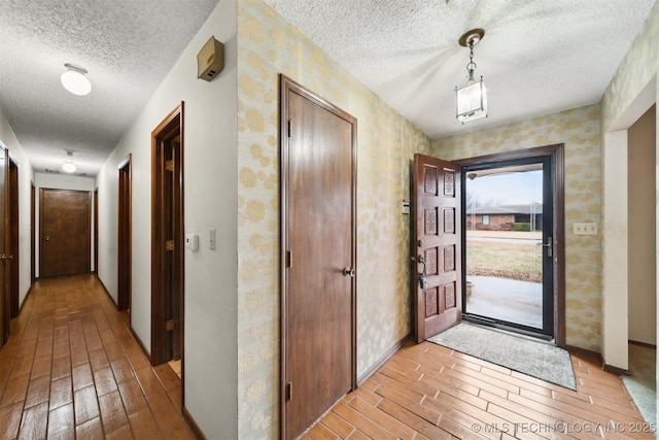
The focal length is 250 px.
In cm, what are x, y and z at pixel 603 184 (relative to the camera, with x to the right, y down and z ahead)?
(248, -32, 225)

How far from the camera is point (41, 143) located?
3.51 metres

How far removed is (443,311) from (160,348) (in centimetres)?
294

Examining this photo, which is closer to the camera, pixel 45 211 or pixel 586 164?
pixel 586 164

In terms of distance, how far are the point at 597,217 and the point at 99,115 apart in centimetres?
514

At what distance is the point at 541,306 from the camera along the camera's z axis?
3006mm

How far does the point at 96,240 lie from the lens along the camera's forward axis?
5777 millimetres

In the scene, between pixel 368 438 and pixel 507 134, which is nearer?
pixel 368 438

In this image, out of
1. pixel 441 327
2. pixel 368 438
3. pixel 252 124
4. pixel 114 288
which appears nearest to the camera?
pixel 252 124

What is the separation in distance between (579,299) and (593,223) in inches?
30.2

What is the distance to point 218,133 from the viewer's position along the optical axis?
1318 millimetres

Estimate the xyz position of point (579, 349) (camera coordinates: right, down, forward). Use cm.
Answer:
(247, 128, 246)

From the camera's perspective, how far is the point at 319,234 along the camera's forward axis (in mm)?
1631

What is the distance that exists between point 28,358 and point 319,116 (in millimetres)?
3421

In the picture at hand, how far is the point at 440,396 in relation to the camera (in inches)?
72.9

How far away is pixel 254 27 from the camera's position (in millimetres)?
1273

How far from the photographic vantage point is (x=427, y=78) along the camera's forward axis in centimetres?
204

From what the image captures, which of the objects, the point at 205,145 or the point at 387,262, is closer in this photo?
the point at 205,145

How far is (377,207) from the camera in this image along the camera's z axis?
2262 mm

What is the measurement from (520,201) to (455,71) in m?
2.13

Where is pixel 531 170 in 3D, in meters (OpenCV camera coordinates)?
(2.42, -0.59, 2.98)

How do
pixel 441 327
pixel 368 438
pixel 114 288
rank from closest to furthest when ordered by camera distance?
pixel 368 438
pixel 441 327
pixel 114 288

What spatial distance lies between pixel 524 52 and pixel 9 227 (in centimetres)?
532
